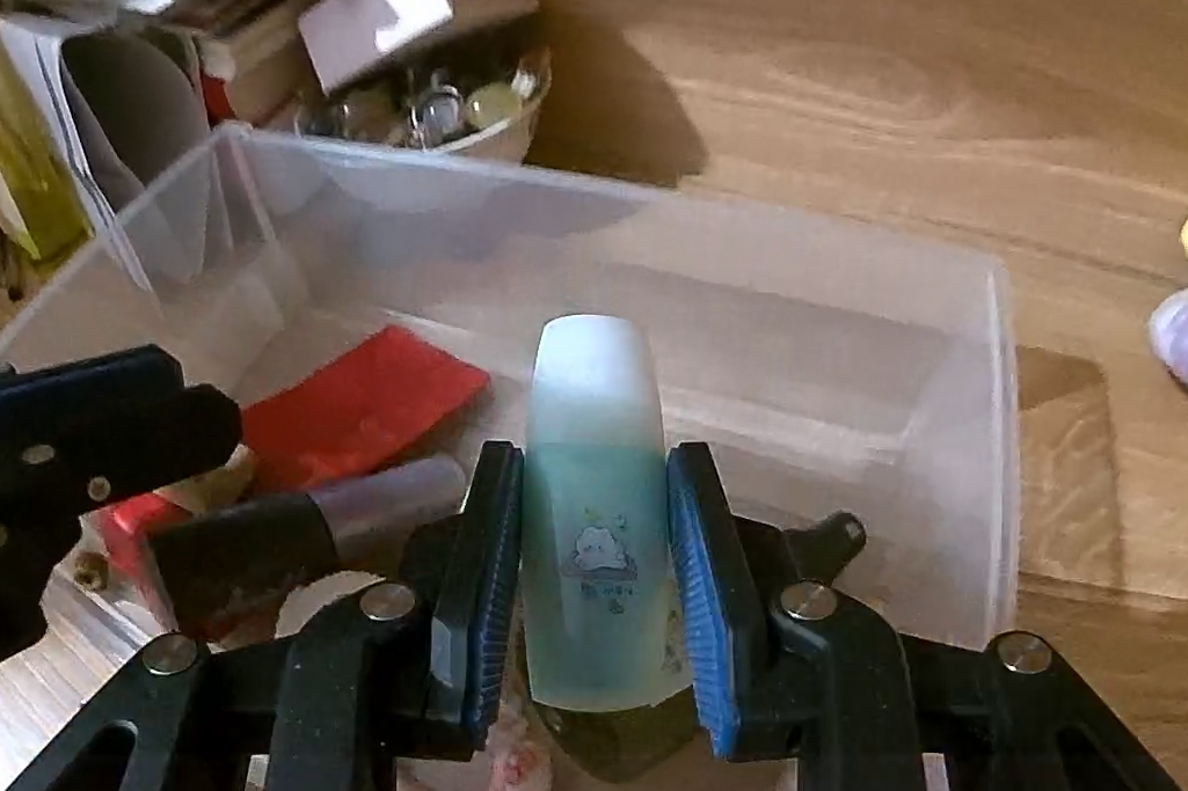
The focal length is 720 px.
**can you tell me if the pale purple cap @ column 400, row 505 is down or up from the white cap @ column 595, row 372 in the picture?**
Down.

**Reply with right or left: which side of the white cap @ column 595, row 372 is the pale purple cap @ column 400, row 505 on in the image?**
Left.

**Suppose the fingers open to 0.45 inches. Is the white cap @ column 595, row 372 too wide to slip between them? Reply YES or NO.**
YES.

